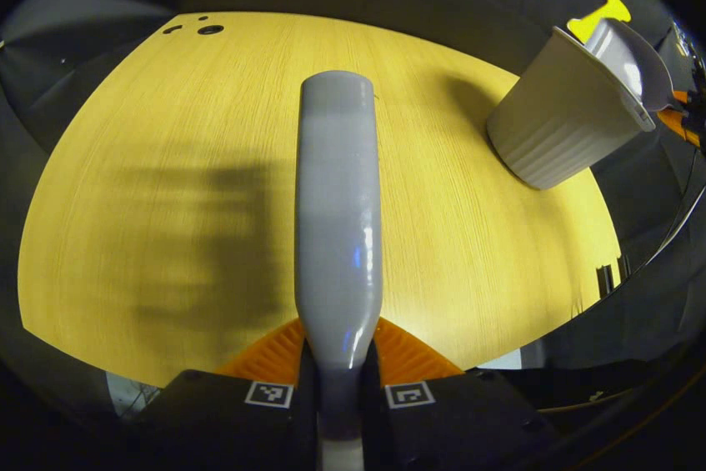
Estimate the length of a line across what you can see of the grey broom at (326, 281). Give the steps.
Physical span ≈ 3.5 cm
Opposite edges: (296, 281), (382, 281)
Span in the image = 382 − 296 = 86 px
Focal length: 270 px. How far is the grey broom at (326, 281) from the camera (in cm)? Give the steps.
Distance = focal length × physical span ÷ span in the image = 270 × 3.5 ÷ 86 = 11.0 cm
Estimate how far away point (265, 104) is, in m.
0.324
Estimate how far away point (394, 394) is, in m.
0.062
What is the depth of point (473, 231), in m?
0.303
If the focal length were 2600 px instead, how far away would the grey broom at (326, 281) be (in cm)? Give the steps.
Distance = focal length × physical span ÷ span in the image = 2600 × 3.5 ÷ 86 = 105.8 cm
